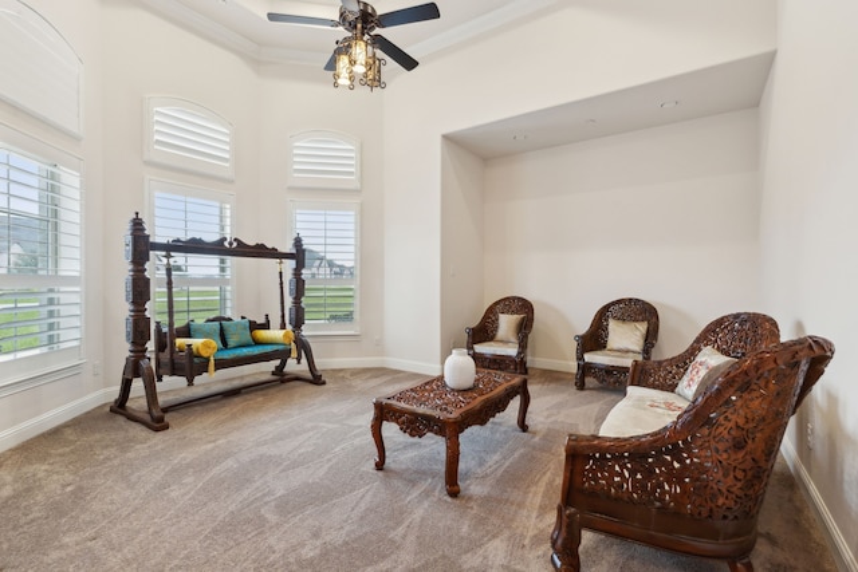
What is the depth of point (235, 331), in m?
4.320
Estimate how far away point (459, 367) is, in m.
2.795
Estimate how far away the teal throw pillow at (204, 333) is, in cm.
415.2
